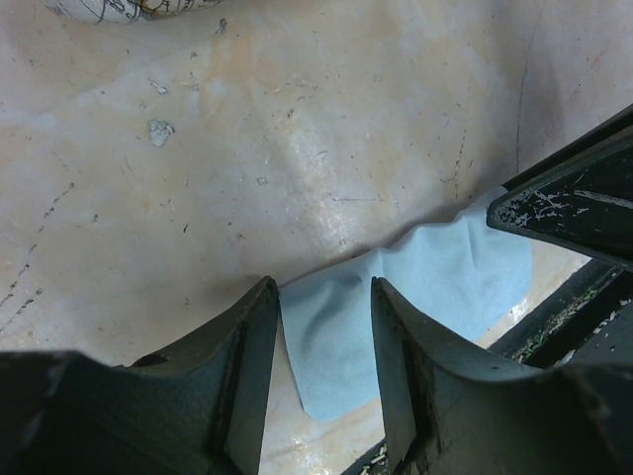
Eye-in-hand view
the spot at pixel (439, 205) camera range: 0.18 m
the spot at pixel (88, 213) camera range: 0.13 m
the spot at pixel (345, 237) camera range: 0.16 m
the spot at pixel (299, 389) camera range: 0.16 m
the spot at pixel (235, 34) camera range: 0.14 m
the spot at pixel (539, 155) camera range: 0.20 m
